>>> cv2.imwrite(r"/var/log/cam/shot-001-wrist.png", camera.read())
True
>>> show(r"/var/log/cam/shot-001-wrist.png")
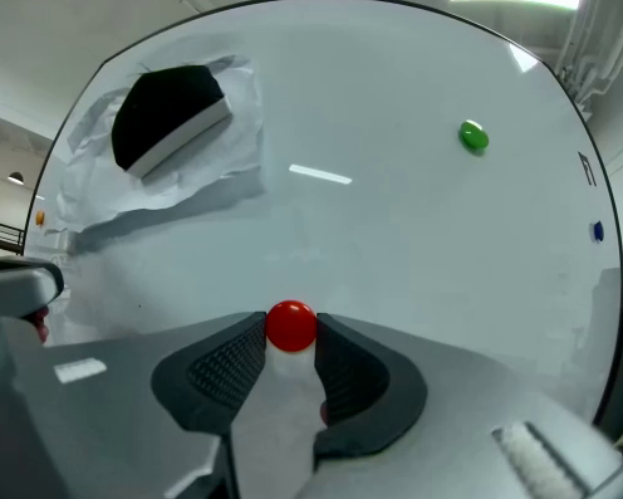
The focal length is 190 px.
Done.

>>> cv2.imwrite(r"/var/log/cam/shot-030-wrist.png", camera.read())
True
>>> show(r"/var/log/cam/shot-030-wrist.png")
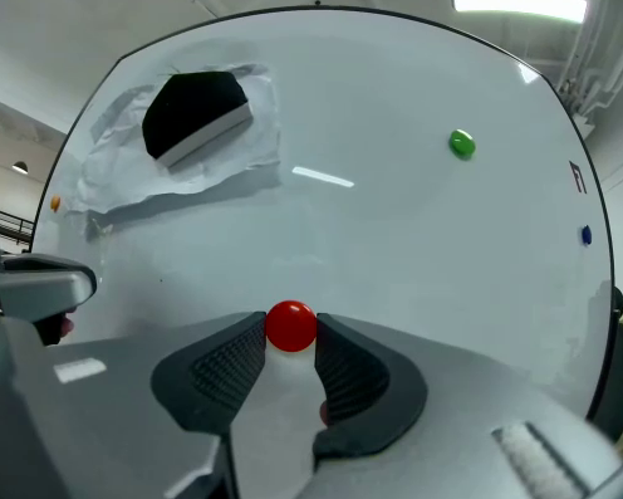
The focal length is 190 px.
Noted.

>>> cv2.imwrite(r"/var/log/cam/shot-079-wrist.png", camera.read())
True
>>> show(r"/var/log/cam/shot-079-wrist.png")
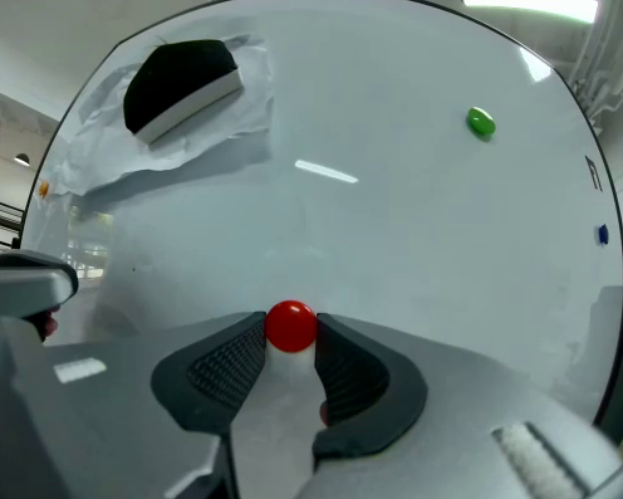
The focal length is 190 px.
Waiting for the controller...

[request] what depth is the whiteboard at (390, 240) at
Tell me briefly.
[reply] Approximately 0.115 m.
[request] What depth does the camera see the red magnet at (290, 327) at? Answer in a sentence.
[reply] It's about 0.109 m away.
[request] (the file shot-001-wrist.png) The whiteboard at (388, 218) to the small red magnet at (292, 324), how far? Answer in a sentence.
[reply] I'd say 0.093 m.
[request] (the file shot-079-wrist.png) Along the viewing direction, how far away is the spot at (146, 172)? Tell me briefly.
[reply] 0.122 m from the camera.
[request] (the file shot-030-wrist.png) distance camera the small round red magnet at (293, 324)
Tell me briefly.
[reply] About 0.111 m.
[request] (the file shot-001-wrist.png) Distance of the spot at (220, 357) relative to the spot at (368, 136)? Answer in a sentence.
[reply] The distance is about 0.167 m.
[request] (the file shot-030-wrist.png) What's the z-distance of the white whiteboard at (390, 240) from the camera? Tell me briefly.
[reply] Around 0.147 m.
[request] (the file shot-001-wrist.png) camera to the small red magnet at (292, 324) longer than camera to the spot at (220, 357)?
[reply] Yep
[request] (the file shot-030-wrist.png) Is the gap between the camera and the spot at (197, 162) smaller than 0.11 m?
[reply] Nope
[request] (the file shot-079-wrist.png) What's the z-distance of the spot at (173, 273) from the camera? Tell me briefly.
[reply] Maybe 0.115 m.
